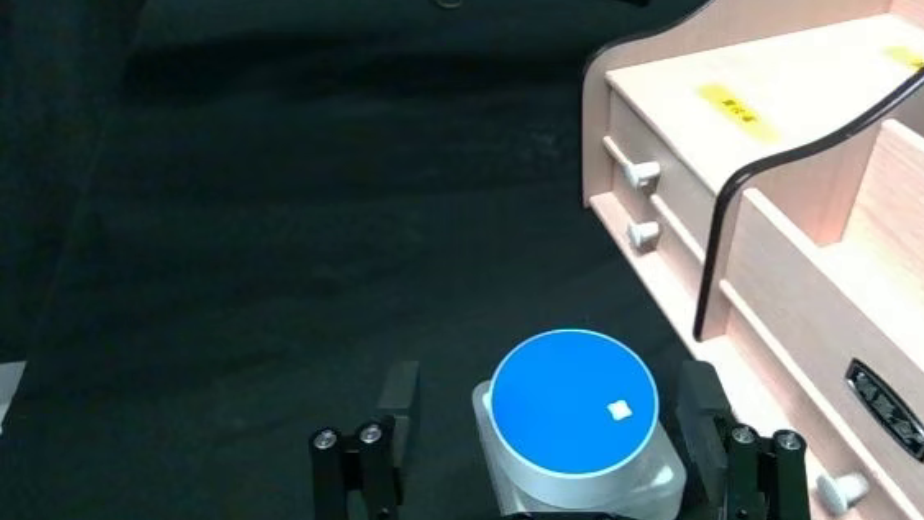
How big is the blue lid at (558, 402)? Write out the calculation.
Real span ≈ 5.1 cm
Edges: (491, 402), (657, 402)
Apparent span = 657 − 491 = 166 px
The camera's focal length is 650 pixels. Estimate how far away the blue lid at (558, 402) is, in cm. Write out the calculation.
Depth = focal length × real span ÷ apparent span = 650 × 5.1 ÷ 166 = 20.0 cm
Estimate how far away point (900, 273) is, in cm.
24.0
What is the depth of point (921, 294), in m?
0.231
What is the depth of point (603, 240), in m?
0.338
